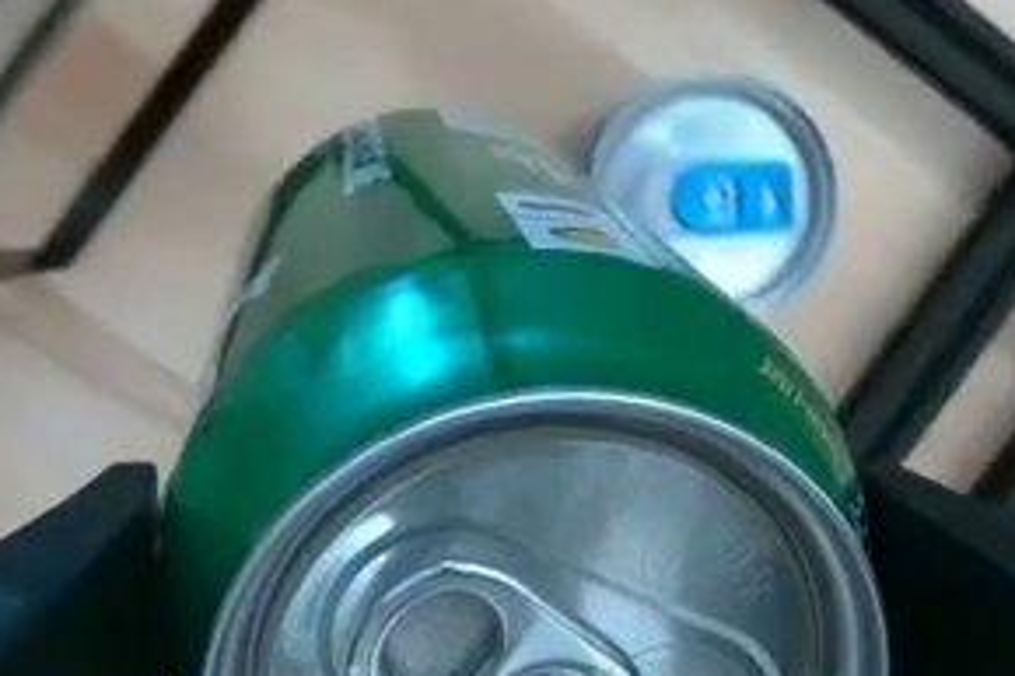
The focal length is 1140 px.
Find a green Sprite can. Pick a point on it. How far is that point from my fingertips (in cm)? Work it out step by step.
Where the fingertips would meet: at (542, 530), depth ≈ 10.9 cm
Green Sprite can: at (533, 656), depth ≈ 8.8 cm
Ahead = object depth - fingertip depth = 8.8 - 10.9 = -2.1 cm
Right of the fingertips ≈ -0.3 cm
Down from the fingertips ≈ 0.6 cm
Distance = √(ahead² + right² + down²) = √((-2.1)² + (-0.3)² + 0.6²) = 2.2 cm
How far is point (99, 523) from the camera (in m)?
0.09
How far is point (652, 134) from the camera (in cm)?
33.5
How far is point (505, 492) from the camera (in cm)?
8.6
